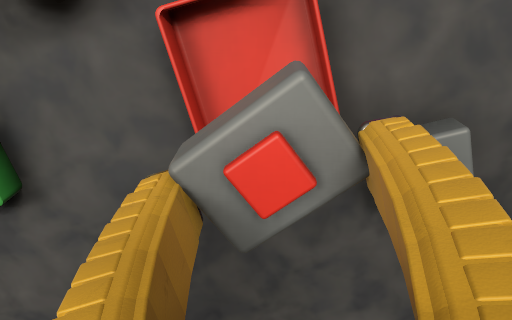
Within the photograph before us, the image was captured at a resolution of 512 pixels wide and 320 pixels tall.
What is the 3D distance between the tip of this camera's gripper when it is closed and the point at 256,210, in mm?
21

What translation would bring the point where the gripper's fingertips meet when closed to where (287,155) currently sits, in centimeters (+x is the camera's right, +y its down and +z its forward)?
(0.3, -1.0, -2.4)

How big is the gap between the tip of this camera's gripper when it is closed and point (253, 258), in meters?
0.203

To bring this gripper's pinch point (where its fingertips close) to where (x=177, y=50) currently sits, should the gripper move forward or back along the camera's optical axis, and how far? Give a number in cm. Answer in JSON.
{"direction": "forward", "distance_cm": 10.8}

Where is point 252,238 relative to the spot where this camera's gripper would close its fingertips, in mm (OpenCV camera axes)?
(-10, 24, -4)

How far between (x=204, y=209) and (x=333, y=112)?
0.062 metres

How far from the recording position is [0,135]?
317 mm

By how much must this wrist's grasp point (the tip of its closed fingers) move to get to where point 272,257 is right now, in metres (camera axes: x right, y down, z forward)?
(0.006, 0.078, 0.186)

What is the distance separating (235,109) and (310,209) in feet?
0.161

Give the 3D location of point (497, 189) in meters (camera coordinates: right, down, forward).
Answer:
(0.194, 0.024, 0.325)

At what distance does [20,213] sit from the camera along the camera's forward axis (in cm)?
34.3

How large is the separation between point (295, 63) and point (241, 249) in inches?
3.07

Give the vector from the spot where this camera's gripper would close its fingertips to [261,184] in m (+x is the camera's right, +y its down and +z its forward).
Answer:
(-0.006, 0.001, -0.020)

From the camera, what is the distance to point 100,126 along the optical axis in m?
0.312

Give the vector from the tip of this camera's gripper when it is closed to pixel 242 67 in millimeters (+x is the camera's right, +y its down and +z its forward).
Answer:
(-18, -74, 121)

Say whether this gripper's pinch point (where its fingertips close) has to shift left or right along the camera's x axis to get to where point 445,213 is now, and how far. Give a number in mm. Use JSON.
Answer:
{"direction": "right", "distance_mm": 34}

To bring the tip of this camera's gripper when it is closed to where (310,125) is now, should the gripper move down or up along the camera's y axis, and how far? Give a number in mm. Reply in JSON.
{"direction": "up", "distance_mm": 20}

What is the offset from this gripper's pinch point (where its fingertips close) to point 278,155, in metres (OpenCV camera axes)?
(0.000, -0.010, -0.024)

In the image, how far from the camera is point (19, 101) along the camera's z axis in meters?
0.306

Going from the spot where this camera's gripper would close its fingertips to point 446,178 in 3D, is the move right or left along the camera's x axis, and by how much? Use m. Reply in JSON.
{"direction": "right", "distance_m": 0.041}
